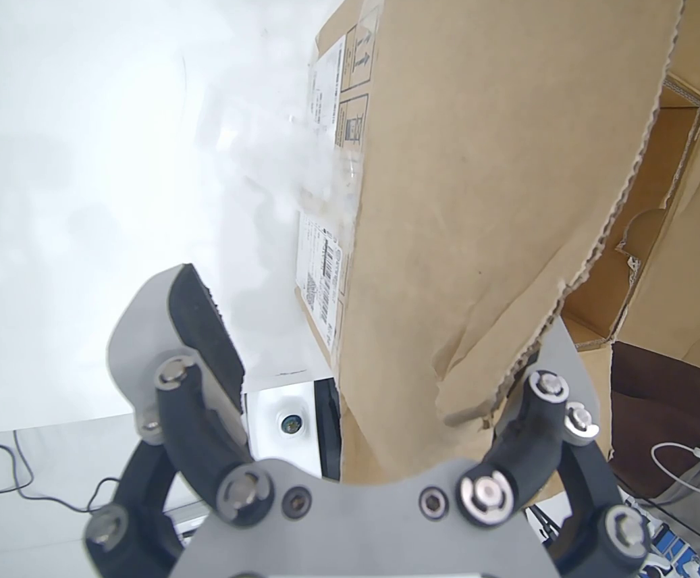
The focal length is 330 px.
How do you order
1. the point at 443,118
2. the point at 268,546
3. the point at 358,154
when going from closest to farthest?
the point at 268,546 < the point at 443,118 < the point at 358,154

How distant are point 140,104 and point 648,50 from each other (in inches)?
12.44

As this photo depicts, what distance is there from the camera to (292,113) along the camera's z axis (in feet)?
0.943

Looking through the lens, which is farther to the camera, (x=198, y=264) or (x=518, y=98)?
(x=198, y=264)

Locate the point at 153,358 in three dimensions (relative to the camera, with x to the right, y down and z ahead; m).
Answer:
(-0.055, 0.019, 0.093)

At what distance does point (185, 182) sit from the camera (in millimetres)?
283

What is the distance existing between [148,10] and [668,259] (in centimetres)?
50.0

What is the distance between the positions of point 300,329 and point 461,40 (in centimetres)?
32.1

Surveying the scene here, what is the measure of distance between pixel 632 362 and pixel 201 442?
1.069 metres

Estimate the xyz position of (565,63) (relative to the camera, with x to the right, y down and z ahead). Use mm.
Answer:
(49, -51, 66)

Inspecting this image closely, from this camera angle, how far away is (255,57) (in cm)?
26.2

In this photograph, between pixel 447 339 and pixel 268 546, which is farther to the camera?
pixel 447 339

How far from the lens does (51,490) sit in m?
0.981

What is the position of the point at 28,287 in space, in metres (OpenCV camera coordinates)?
(-0.274, -0.001, 0.273)

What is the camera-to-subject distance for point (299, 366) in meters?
0.393

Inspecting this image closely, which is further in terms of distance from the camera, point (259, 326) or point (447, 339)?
point (259, 326)

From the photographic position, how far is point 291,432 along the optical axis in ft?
2.452

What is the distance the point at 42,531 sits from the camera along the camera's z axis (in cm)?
102.1

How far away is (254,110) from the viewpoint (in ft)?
0.911

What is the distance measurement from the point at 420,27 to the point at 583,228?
98mm

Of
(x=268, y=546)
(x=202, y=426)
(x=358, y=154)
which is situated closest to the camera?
(x=268, y=546)

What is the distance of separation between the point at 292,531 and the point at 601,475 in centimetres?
7.3

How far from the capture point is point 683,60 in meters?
0.212
